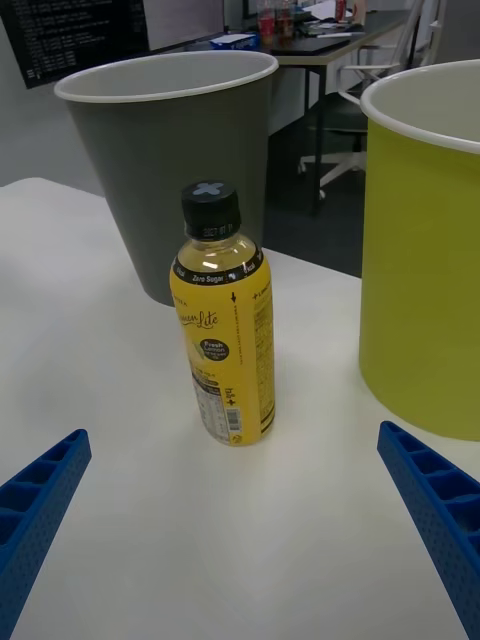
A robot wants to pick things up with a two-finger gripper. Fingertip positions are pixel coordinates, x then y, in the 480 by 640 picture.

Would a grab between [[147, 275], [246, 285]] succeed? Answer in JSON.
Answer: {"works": false, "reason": "misses"}

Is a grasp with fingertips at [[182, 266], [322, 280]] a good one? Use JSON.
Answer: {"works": false, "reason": "slips"}

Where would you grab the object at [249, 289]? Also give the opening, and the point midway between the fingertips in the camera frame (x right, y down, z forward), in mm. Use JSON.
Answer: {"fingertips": [[154, 239], [274, 253]], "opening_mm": 73, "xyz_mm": [-14, -44, 222]}

